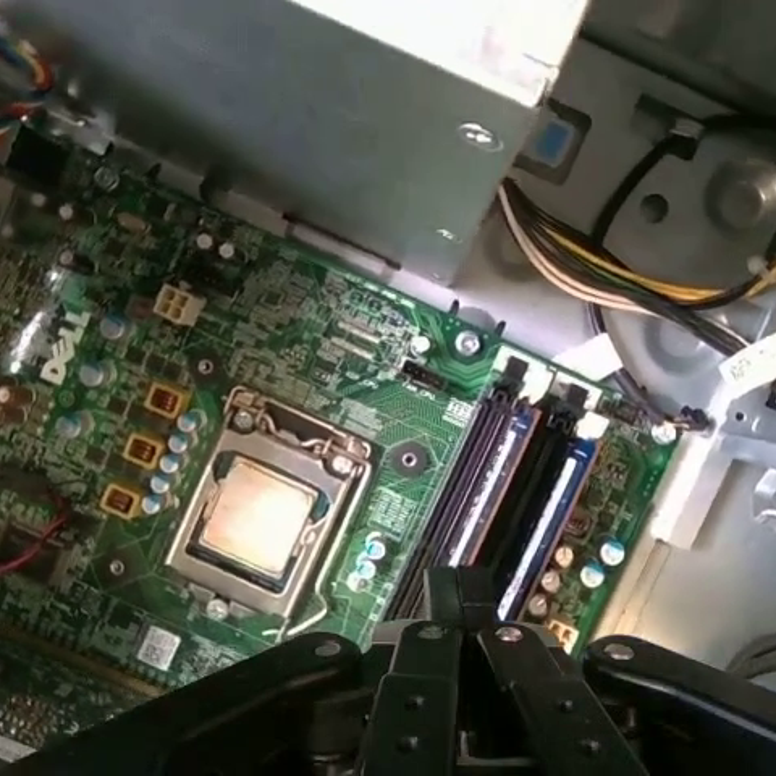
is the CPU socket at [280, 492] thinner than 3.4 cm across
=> No.
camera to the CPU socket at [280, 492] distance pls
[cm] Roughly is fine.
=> 21 cm.
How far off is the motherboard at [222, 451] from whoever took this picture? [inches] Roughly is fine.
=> 8 in.
